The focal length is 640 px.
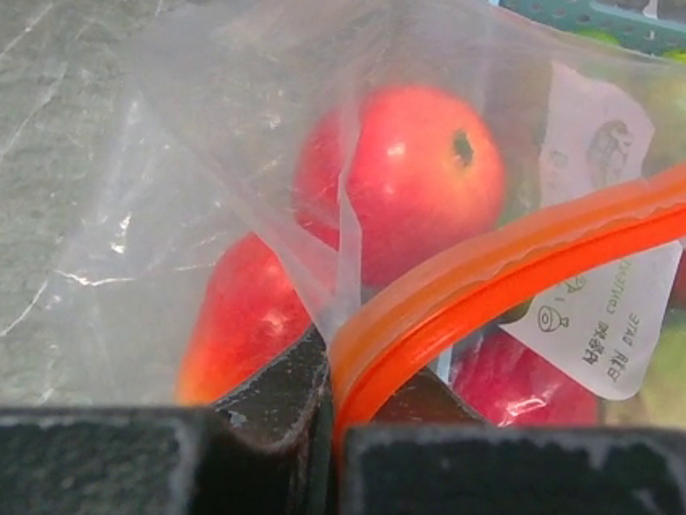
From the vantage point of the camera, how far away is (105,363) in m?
0.343

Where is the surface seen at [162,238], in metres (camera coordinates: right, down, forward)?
(-0.098, -0.010, 0.352)

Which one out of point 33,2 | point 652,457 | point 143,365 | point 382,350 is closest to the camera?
point 652,457

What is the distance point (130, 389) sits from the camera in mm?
339

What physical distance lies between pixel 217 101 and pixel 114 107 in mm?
58

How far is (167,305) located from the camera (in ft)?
1.133

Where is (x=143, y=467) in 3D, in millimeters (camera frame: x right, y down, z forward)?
(-11, 11, 36)

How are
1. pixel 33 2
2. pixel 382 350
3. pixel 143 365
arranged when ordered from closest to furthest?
pixel 382 350
pixel 143 365
pixel 33 2

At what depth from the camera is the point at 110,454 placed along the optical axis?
36mm

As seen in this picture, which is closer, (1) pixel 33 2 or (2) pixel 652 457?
(2) pixel 652 457

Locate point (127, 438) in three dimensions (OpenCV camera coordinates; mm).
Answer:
(-12, 10, 37)

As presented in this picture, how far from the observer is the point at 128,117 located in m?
0.365

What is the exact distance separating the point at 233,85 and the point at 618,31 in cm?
22.4

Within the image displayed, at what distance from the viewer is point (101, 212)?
355 mm

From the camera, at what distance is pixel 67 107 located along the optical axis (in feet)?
1.191

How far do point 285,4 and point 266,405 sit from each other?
344mm

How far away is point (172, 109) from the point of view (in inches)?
14.32

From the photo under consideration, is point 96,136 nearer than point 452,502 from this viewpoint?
No

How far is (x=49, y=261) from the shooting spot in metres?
0.349

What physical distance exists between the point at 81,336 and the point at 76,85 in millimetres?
142

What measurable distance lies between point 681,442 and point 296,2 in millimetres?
387

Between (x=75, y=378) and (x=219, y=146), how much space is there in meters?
0.143
